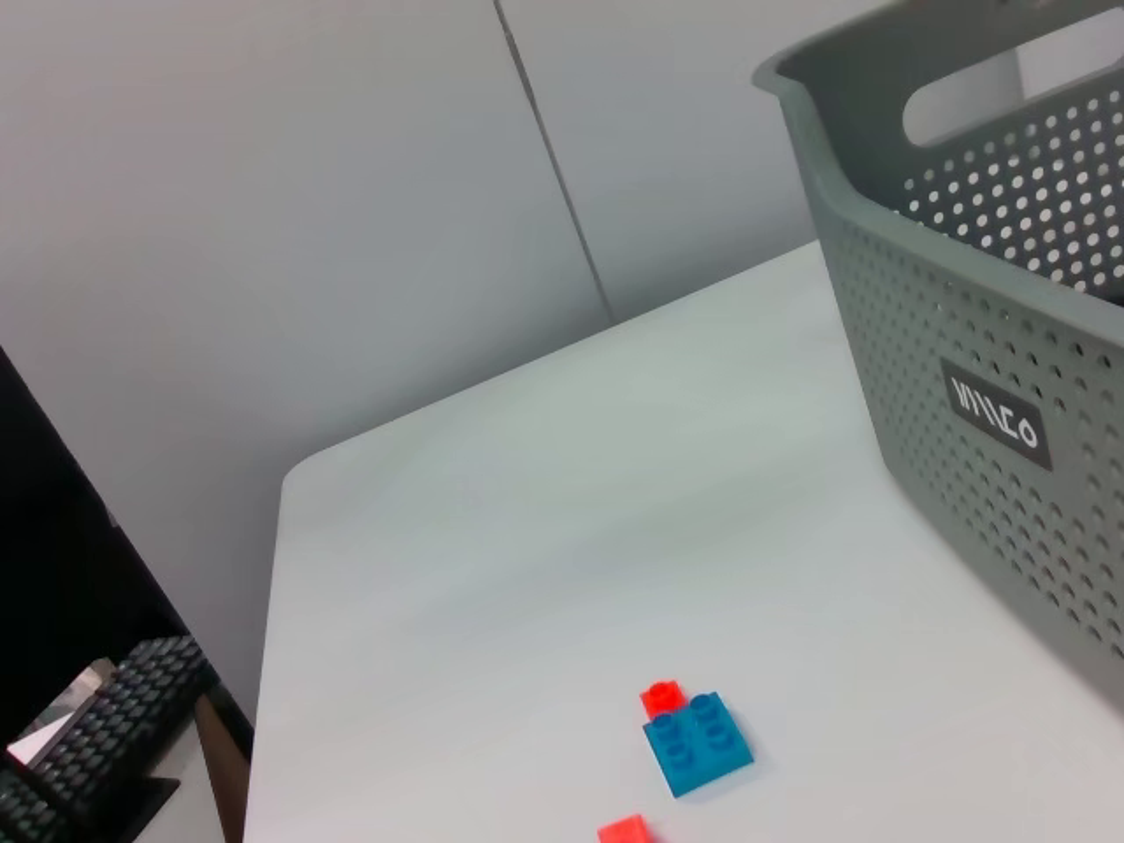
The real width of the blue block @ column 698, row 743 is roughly 0.03 m.
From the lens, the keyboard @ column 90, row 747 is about 0.90 m away.
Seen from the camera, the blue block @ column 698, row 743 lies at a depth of 0.39 m.
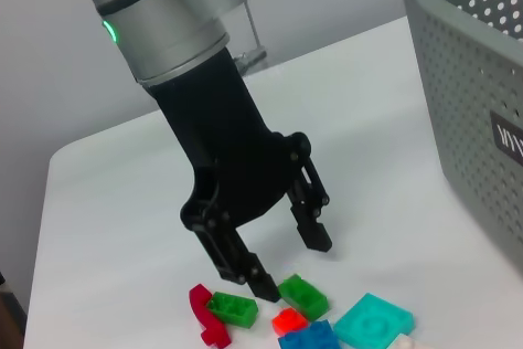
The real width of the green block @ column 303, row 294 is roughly 0.02 m.
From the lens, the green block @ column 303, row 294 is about 0.41 m away.
